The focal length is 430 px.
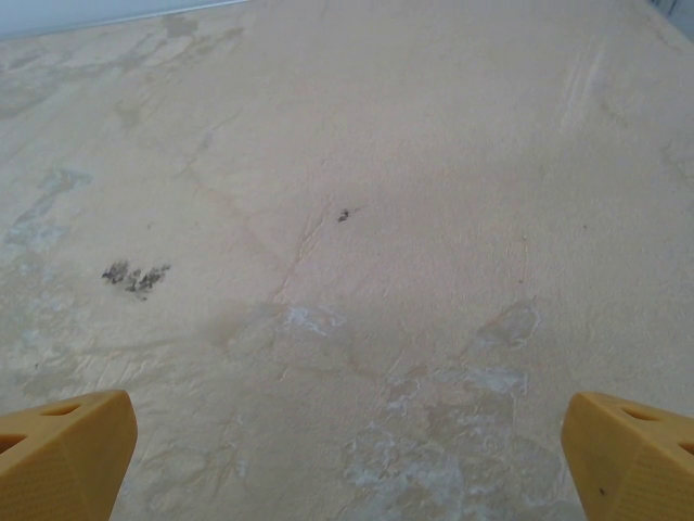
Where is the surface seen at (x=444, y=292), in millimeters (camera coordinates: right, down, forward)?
(40, 14, 172)

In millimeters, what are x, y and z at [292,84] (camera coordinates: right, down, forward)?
(-33, -111, 272)

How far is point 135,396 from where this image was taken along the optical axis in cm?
16.0

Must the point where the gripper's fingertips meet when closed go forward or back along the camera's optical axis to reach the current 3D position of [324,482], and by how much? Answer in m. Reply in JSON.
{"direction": "forward", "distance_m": 0.043}

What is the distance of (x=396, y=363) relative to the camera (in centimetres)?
15.7

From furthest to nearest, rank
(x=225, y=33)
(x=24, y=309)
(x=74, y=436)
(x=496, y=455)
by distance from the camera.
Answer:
(x=225, y=33), (x=24, y=309), (x=496, y=455), (x=74, y=436)

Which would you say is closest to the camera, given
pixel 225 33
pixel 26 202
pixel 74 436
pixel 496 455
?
pixel 74 436

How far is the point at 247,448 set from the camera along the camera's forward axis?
0.145 m

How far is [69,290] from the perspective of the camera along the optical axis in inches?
7.61

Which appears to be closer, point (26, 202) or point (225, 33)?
point (26, 202)

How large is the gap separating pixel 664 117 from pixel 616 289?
116mm

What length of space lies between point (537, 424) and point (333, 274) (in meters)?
0.094

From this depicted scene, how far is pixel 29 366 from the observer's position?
17.3 cm

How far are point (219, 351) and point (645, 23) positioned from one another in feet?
1.054

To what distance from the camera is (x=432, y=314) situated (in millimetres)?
167

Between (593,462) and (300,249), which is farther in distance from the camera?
(300,249)

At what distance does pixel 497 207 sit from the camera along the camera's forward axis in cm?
19.5

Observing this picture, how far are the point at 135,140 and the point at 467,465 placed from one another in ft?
0.805

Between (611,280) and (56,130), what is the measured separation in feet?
1.048

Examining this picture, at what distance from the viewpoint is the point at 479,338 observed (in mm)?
159

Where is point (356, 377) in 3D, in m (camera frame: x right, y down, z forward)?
(0.004, 0.043, 0.156)

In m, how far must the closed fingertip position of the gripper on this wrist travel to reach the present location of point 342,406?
0.059

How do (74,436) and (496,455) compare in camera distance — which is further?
(496,455)

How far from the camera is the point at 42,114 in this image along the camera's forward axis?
283 millimetres

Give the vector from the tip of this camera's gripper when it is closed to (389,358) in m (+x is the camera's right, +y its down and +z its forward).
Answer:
(0.016, 0.003, 0.065)

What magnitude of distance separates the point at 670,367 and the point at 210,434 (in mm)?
161

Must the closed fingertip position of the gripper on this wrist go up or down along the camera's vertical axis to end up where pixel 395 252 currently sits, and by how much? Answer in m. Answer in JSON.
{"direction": "up", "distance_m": 0.036}
